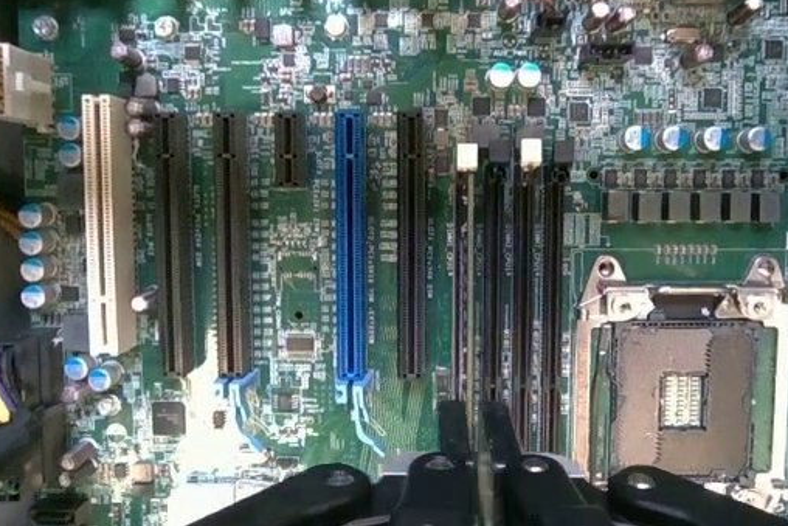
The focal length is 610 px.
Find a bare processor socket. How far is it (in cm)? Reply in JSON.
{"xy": [684, 399], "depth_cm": 21.4}
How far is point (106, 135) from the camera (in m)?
0.196
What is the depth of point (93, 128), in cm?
19.5
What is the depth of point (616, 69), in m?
0.208
